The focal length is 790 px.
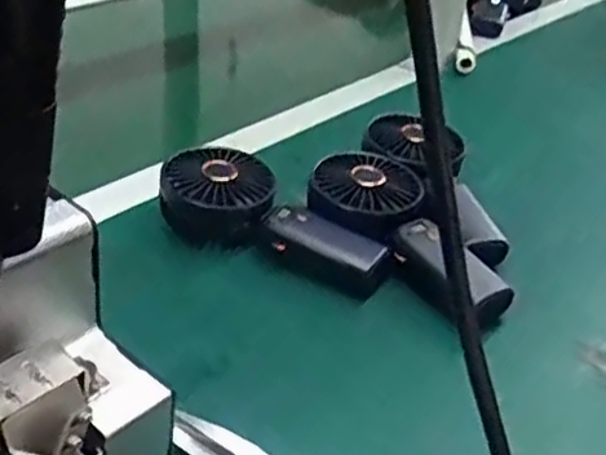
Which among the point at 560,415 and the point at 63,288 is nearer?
the point at 63,288

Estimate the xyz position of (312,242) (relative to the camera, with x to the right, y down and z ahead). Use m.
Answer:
(0.006, 0.011, 0.568)

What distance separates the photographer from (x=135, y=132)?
1.288 meters

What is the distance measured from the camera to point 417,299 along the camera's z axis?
0.564 metres

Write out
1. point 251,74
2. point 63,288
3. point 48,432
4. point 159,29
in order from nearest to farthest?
point 48,432 → point 63,288 → point 159,29 → point 251,74

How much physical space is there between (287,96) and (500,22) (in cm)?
40.3

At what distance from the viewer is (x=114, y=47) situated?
121.6 centimetres

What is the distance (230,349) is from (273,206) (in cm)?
13.8

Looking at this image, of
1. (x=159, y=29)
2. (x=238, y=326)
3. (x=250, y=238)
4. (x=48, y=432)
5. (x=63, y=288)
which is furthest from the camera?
(x=159, y=29)

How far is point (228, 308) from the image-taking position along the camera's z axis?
1.775 ft

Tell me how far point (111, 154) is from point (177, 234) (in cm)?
74.1

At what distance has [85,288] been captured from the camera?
1.255 feet

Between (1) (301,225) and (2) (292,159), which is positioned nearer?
(1) (301,225)

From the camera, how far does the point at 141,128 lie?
128.5 centimetres

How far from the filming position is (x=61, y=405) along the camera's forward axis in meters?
0.329

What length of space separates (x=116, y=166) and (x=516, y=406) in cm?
92.4

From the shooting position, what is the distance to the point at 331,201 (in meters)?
0.589

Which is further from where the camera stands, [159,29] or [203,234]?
[159,29]

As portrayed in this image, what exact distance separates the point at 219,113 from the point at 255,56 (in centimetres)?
12.3

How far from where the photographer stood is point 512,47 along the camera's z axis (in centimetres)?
87.2

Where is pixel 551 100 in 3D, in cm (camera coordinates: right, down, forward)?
(27.2, -14.0, 88.1)

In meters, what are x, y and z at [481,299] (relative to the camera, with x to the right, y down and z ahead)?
(0.121, 0.049, 0.544)

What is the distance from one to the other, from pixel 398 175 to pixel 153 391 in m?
0.323
